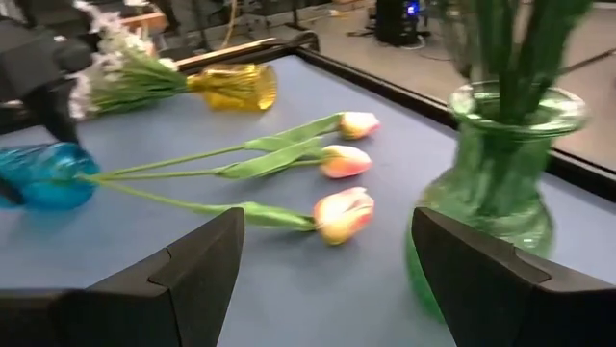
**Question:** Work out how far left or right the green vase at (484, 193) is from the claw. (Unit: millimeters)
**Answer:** Right by 69 mm.

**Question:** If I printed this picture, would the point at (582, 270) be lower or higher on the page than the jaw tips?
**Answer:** Lower.

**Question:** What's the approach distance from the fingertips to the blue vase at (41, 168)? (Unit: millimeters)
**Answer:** 160 mm.

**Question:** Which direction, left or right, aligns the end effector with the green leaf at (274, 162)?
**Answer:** Left.

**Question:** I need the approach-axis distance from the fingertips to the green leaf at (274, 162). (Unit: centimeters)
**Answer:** 19.8 cm.

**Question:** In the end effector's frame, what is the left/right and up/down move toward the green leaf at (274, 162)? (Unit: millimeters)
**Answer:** Left by 42 mm / down by 46 mm.

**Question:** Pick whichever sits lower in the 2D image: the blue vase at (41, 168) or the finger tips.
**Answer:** The finger tips.

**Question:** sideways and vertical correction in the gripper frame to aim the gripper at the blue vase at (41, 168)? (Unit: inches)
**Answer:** Left by 9.6 in / down by 1.5 in.

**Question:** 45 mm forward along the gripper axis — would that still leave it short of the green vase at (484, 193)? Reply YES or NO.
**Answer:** NO.

